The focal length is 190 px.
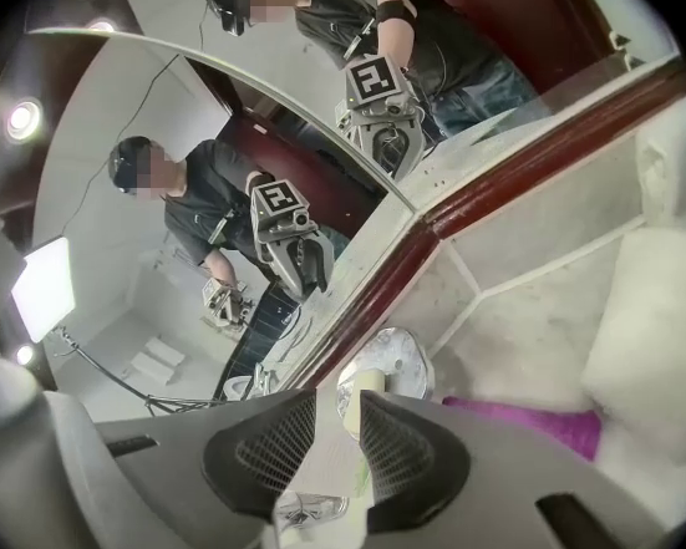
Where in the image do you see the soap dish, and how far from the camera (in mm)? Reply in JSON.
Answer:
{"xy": [406, 355], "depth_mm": 147}

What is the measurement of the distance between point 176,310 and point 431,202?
218.3cm

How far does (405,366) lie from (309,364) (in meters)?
0.102

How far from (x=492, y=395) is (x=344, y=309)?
6.70 inches

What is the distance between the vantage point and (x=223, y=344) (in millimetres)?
1644

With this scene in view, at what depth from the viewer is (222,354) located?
1.660 m

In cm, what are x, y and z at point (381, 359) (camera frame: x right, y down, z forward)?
(3.7, 7.9, 16.4)

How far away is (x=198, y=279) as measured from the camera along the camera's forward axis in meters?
1.625

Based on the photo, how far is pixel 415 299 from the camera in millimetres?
186

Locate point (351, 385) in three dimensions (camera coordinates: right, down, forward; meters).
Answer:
(0.009, 0.110, 0.167)

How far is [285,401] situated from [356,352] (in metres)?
0.117

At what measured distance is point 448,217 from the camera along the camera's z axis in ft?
0.508

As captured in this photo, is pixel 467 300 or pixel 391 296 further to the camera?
pixel 467 300

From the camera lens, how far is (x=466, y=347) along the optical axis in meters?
0.183

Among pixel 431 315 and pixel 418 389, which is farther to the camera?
pixel 431 315

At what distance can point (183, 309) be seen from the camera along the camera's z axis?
57.64 inches

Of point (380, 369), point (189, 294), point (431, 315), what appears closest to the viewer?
point (380, 369)

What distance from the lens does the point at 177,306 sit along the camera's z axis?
4.726 feet
